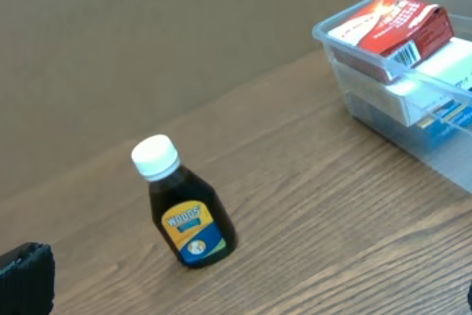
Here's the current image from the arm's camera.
Input: Quick one: in the image, is the bottle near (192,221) right of the red box near (401,30) or left of it?
Output: Left.
Input: Is the bottle wider than 3.4 cm across? Reply YES or NO.
Output: YES.
Input: Which way in the image, up or down, should the robot move the bottle to put it at the red box near (401,30)?
Output: Up.
